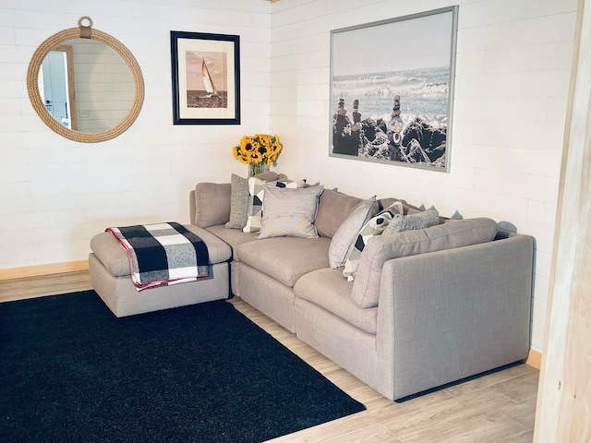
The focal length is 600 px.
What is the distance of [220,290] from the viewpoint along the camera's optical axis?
442 cm

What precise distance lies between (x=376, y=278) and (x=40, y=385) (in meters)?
1.82

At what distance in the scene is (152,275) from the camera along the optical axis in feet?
13.2

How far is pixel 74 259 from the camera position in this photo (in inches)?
207

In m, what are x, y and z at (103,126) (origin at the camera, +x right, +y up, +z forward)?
(-1.65, 0.82, 5.18)

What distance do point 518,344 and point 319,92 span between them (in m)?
2.71

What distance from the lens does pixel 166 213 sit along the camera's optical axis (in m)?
5.59

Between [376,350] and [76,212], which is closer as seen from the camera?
[376,350]

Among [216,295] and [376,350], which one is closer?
[376,350]

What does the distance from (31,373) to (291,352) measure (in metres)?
1.44

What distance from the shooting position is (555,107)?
3.11 metres

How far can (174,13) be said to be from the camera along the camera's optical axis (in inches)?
210

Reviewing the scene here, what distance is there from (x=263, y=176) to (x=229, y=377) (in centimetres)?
229

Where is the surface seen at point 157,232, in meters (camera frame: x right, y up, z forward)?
(-1.05, -0.08, 4.55)

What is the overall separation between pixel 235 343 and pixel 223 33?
3170 mm

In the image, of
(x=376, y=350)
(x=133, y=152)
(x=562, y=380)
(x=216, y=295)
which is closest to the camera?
(x=562, y=380)

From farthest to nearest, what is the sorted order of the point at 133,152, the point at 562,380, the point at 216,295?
the point at 133,152 → the point at 216,295 → the point at 562,380

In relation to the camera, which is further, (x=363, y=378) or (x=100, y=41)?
(x=100, y=41)

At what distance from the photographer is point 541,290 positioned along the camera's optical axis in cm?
333

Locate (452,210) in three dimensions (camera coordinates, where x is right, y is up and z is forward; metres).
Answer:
(1.00, 0.07, 3.84)

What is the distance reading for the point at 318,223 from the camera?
446cm

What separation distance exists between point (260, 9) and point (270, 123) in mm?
1075

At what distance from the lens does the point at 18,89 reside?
4816mm
